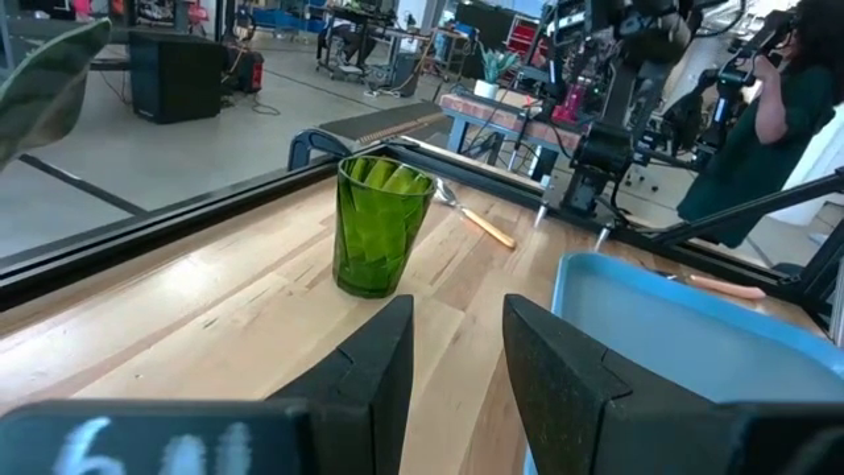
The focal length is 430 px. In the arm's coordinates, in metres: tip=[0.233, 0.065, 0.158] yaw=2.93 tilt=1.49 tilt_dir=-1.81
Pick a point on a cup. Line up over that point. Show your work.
Cup: pixel (371, 235)
Spot straight below the gripper: below the picture
Gap right in the picture ≈ -0.034 m
Gap up in the picture ≈ 0.249 m
Picture right, in the arm's axes = (cos(yaw), sin(yaw)) = (cos(2.93), sin(2.93)) = (-0.978, 0.210)
Picture up, in the arm's axes = (-sin(yaw), cos(yaw)) = (-0.210, -0.978)
Move = gap right × picture right + gap up × picture up = -0.034 × (-0.978, 0.210) + 0.249 × (-0.210, -0.978) = (-0.019, -0.251) m
Target = tip + move = (0.233, 0.065) + (-0.019, -0.251) = (0.214, -0.186) m
Length of the move = √((-0.019)² + (-0.251)²) = 0.252 m
Lined up already (within 0.02 m)? 0.252 ≥ 0.02, so no
